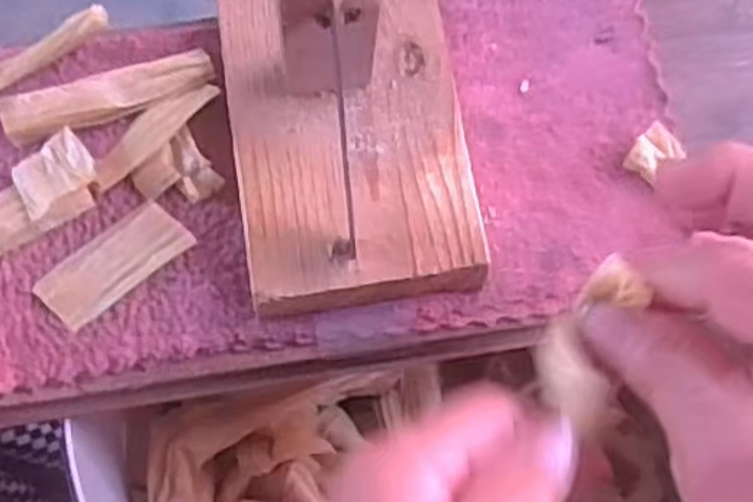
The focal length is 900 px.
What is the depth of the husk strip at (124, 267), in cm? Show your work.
Endpoints: (49, 311), (174, 217)
Physical size ≈ 6.1 cm
Size in pixels = √((174 − 49)² + (311 − 217)²) = 156 px
Distance = focal length × physical size / size in pixels = 900 × 6.1 / 156 = 35.2 cm
